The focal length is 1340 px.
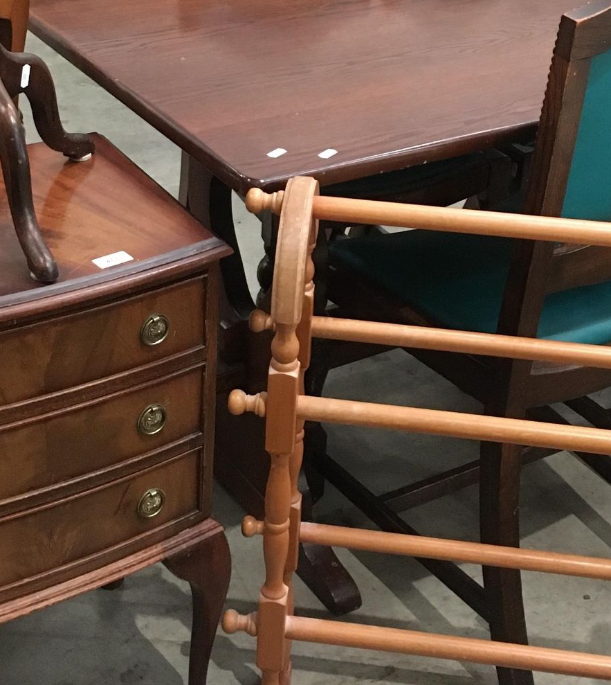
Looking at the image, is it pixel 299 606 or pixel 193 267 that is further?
pixel 299 606

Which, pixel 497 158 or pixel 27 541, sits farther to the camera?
pixel 497 158

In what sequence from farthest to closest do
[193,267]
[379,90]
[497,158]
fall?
1. [497,158]
2. [379,90]
3. [193,267]

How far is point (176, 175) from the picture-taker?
336 centimetres

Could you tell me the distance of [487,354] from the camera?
1.64 meters

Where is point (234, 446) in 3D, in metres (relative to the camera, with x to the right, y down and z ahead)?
(-0.12, 0.17, 2.26)

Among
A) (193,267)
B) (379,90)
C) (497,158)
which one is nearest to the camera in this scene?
(193,267)

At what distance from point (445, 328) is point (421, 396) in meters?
0.70

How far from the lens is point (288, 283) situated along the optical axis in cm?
137

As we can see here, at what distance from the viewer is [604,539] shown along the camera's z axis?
228cm

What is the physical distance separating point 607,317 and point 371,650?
59cm

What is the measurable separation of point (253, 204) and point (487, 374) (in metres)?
0.61

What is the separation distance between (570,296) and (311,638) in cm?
67

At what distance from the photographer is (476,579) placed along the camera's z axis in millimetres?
2197

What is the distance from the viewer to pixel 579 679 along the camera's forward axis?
6.64ft

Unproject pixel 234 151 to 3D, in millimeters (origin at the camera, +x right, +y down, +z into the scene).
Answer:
(-89, -241, 1685)

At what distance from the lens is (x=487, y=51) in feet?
6.77

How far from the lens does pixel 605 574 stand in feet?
5.26

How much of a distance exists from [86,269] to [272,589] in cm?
44

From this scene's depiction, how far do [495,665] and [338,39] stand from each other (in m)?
0.97

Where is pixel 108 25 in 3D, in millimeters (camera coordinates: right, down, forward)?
(-306, -493, 2067)

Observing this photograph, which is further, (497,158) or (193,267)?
(497,158)

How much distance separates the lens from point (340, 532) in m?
1.64
